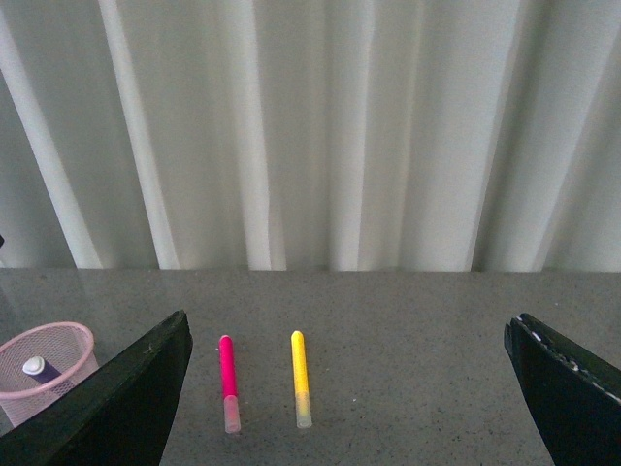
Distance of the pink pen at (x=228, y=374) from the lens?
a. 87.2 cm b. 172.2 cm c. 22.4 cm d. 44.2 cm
d
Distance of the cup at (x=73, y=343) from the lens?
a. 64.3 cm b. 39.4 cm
b
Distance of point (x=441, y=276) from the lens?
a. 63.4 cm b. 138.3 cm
a
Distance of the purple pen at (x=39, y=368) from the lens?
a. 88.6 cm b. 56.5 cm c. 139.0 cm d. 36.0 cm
d
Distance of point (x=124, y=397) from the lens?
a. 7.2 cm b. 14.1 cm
a
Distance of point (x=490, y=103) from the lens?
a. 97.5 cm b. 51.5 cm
b
